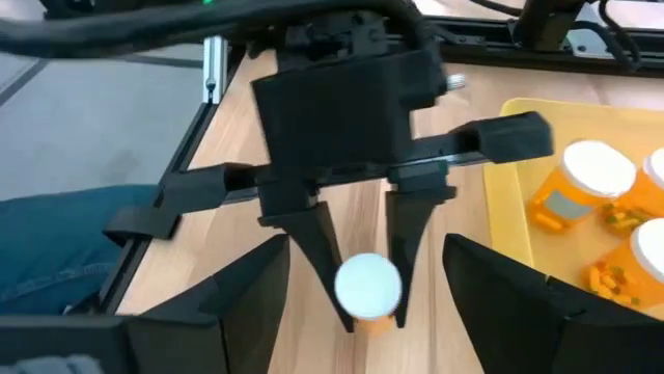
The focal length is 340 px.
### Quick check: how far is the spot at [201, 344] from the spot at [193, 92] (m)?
Roughly 1.792 meters.

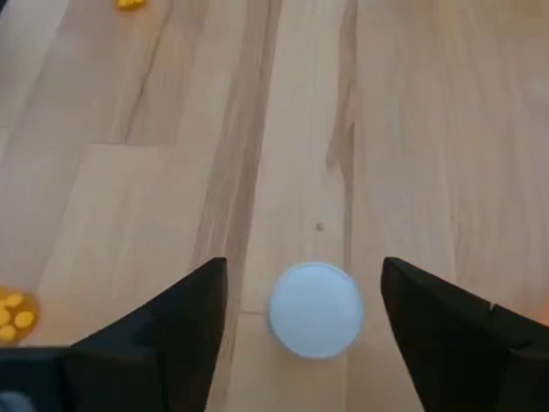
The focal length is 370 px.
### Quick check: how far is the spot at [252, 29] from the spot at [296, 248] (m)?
Roughly 0.142 meters.

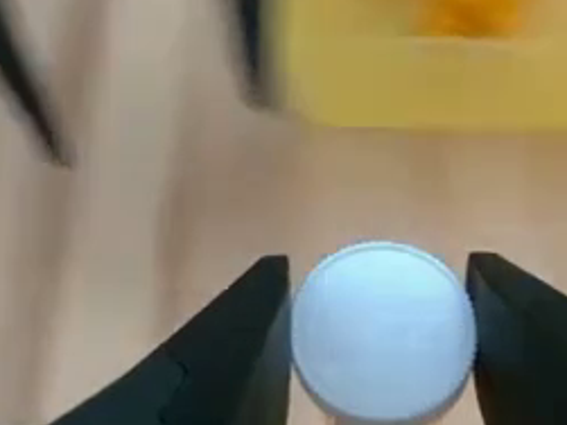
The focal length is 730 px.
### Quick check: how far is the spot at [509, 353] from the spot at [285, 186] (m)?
Roughly 0.229 meters.

